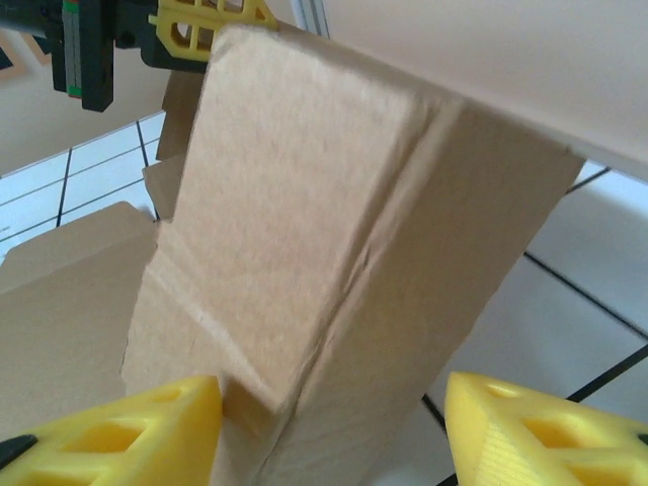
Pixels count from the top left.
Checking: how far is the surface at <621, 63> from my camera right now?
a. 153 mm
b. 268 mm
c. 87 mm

b.

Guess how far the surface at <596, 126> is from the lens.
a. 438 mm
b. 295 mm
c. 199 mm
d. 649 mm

b.

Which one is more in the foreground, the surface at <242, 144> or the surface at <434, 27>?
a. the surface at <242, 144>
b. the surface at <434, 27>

a.

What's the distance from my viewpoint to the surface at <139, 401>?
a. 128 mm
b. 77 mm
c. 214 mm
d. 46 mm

b.

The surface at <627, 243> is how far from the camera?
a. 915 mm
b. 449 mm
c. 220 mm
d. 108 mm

c.

